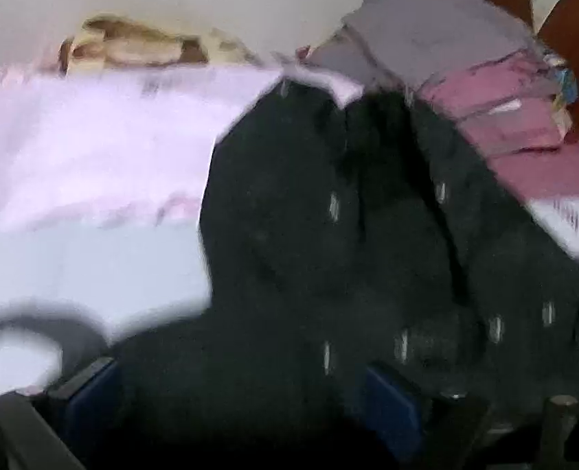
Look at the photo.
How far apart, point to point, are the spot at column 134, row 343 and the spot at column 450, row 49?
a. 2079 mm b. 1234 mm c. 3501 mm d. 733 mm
b
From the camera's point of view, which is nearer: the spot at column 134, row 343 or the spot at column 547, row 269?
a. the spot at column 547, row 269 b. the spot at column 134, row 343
b
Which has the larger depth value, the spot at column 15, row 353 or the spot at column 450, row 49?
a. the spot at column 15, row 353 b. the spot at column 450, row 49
b
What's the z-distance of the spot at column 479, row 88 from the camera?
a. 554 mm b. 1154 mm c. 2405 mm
b
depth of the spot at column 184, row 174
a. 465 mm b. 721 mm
a
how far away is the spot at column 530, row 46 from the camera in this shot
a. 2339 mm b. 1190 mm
b
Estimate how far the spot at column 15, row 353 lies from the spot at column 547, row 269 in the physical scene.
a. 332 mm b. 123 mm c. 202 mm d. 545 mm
a
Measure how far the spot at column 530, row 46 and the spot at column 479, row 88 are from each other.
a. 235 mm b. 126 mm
a
